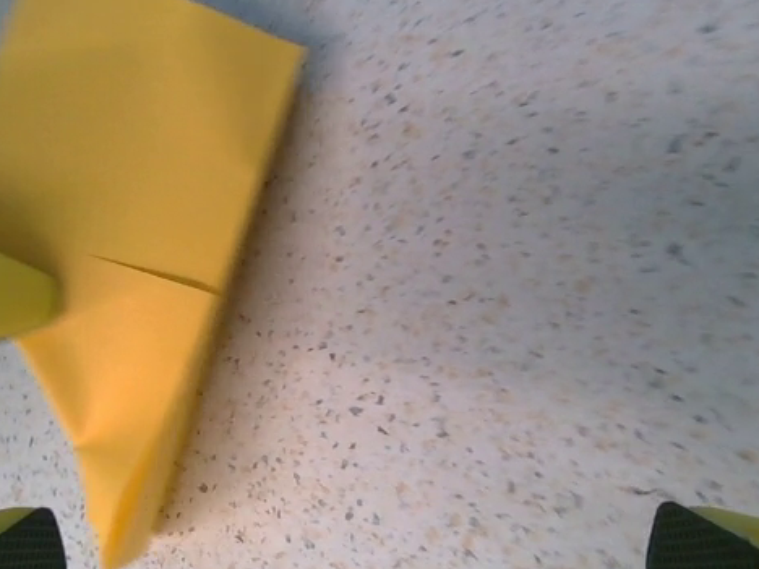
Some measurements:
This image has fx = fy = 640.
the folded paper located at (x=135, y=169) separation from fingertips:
16.1 centimetres
